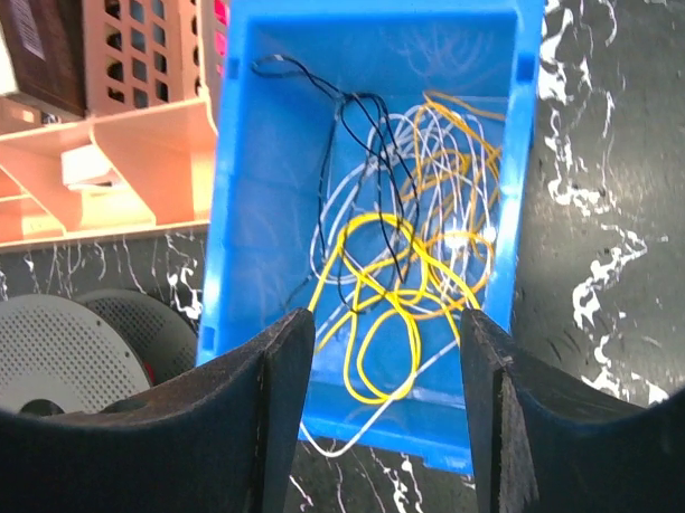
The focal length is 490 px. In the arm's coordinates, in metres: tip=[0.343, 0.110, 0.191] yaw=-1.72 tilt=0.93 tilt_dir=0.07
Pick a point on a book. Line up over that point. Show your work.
Book: pixel (1, 39)
Spot straight below the gripper: (464, 296)
Error right in the picture ≈ -0.166 m
Error up in the picture ≈ 0.111 m
Picture right, in the arm's axes = (cos(yaw), sin(yaw)) = (cos(-1.72), sin(-1.72)) = (-0.149, -0.989)
Picture up, in the arm's axes = (-sin(yaw), cos(yaw)) = (0.989, -0.149)
Move = error right × picture right + error up × picture up = -0.166 × (-0.149, -0.989) + 0.111 × (0.989, -0.149) = (0.135, 0.148) m
Target = tip + move = (0.343, 0.110) + (0.135, 0.148) = (0.478, 0.258) m
Length of the move = √(0.135² + 0.148²) = 0.200 m
Lined up before moving (within 0.02 m)? 0.200 ≥ 0.02, so no
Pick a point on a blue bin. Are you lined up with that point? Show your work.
Blue bin: pixel (393, 45)
Spot straight below the gripper: (464, 296)
Error right in the picture ≈ -0.025 m
Error up in the picture ≈ 0.131 m
Picture right, in the arm's axes = (cos(yaw), sin(yaw)) = (cos(-1.72), sin(-1.72)) = (-0.149, -0.989)
Picture up, in the arm's axes = (-sin(yaw), cos(yaw)) = (0.989, -0.149)
Move = error right × picture right + error up × picture up = -0.025 × (-0.149, -0.989) + 0.131 × (0.989, -0.149) = (0.133, 0.005) m
Target = tip + move = (0.343, 0.110) + (0.133, 0.005) = (0.476, 0.115) m
Length of the move = √(0.133² + 0.005²) = 0.133 m
Lined up (within 0.02 m)? 0.133 ≥ 0.02, so no
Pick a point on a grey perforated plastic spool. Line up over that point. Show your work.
Grey perforated plastic spool: pixel (37, 351)
Spot straight below the gripper: (464, 296)
Error right in the picture ≈ -0.286 m
Error up in the picture ≈ -0.038 m
Picture right, in the arm's axes = (cos(yaw), sin(yaw)) = (cos(-1.72), sin(-1.72)) = (-0.149, -0.989)
Picture up, in the arm's axes = (-sin(yaw), cos(yaw)) = (0.989, -0.149)
Move = error right × picture right + error up × picture up = -0.286 × (-0.149, -0.989) + (-0.038) × (0.989, -0.149) = (0.005, 0.289) m
Target = tip + move = (0.343, 0.110) + (0.005, 0.289) = (0.348, 0.399) m
Length of the move = √(0.005² + 0.289²) = 0.289 m
Lined up before moving (within 0.02 m)? 0.289 ≥ 0.02, so no
